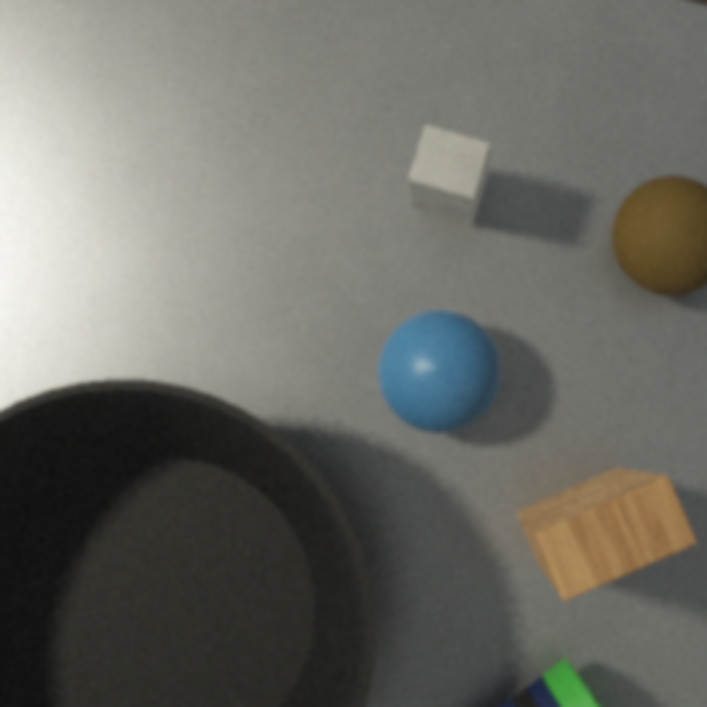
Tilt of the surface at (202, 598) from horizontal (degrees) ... 0 deg
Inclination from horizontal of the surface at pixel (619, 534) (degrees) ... 0 deg
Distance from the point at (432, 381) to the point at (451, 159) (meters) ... 0.115 m
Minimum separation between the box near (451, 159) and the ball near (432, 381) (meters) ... 0.054 m
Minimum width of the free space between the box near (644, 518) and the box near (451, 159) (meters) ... 0.159 m
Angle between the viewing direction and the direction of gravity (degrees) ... 6 deg
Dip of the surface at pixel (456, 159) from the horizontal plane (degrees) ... 0 deg
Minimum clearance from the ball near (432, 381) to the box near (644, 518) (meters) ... 0.055 m
